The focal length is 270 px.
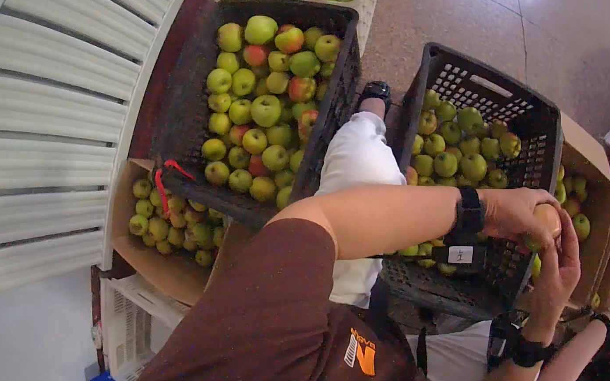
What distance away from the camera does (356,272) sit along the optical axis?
361 millimetres

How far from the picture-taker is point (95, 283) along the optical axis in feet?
2.358

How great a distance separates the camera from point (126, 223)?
72.3 centimetres

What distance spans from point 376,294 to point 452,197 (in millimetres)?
224

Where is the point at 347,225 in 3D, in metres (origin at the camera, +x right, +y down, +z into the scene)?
(0.042, 0.034, 0.263)

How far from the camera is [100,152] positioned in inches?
25.46

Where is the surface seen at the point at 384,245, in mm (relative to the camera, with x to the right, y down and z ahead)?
(82, 55, 267)

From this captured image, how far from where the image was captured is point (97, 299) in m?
0.722

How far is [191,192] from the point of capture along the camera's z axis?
2.386ft

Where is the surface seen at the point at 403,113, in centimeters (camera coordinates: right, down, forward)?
(28.4, -22.5, 72.5)

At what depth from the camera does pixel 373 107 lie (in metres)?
0.690

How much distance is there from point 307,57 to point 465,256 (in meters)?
0.497

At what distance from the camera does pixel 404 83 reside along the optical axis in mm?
738

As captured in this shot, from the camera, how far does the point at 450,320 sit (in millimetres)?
434
